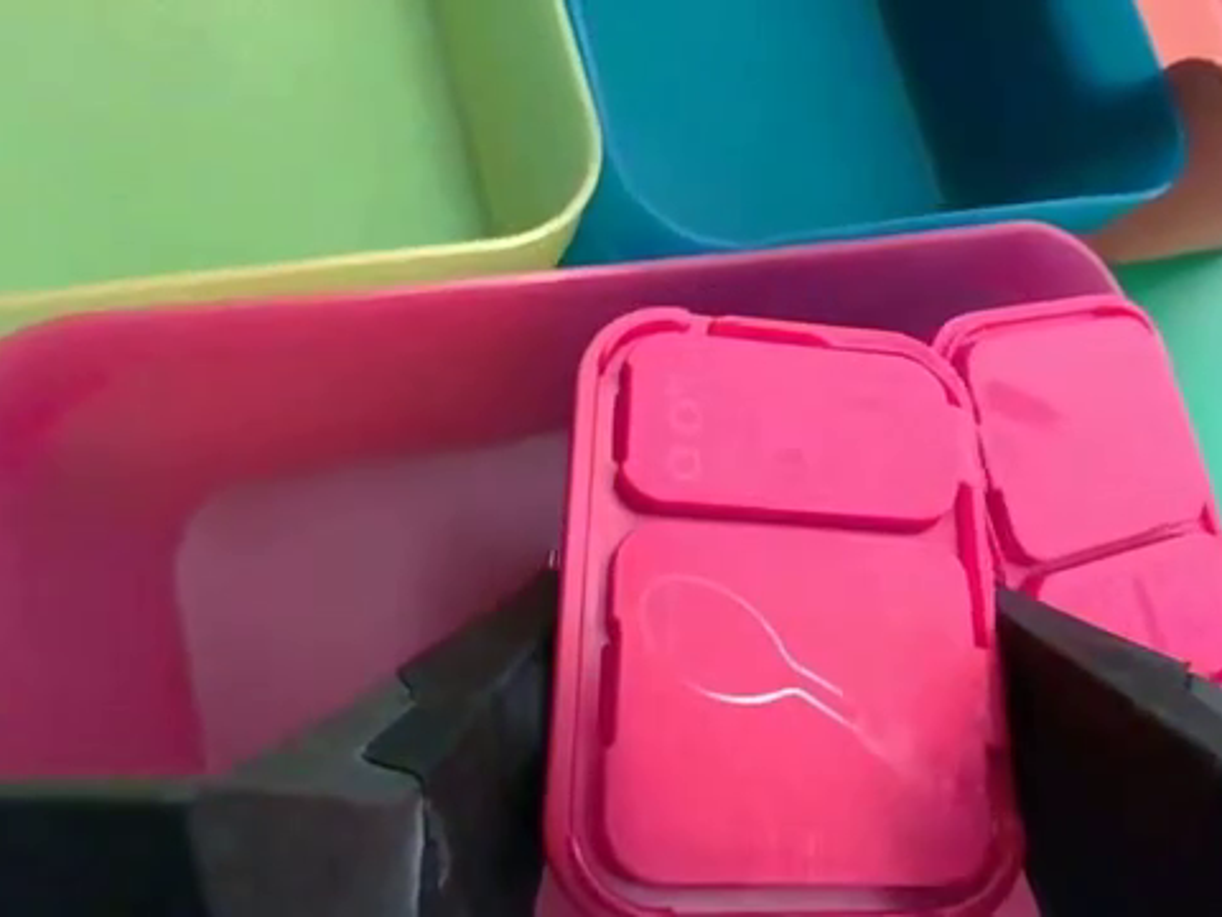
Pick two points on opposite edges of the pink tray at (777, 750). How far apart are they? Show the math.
True span ≈ 4.4 cm
Opposite edges: (564, 613), (992, 610)
Apparent span = √((992 - 564)² + (613 - 610)²) = 428 px
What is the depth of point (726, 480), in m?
0.083
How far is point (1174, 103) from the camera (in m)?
0.177
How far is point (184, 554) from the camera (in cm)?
15.6
